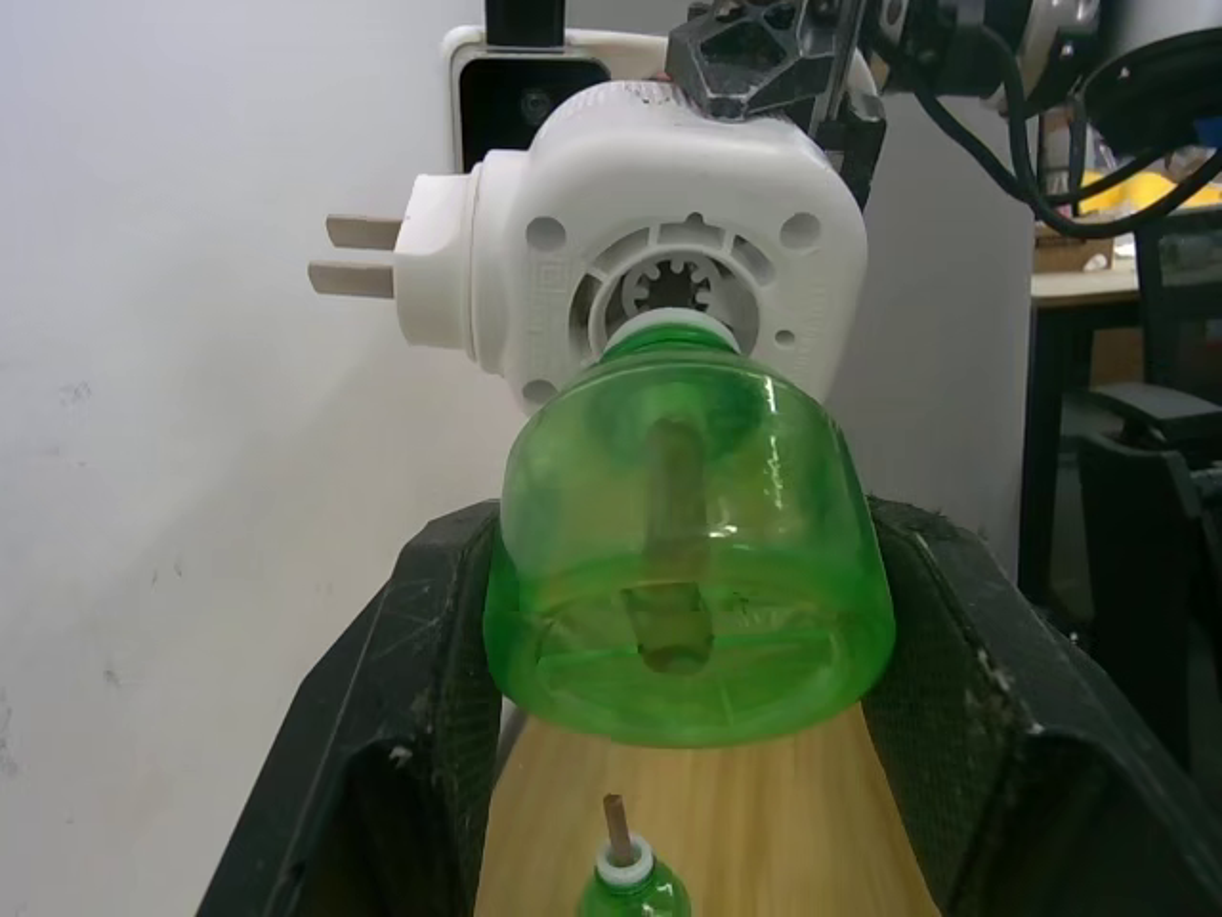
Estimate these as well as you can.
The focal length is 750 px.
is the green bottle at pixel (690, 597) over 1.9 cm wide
Yes
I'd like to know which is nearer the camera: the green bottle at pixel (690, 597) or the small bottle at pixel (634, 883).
The green bottle
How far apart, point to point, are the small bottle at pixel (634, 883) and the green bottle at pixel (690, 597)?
23.2 cm
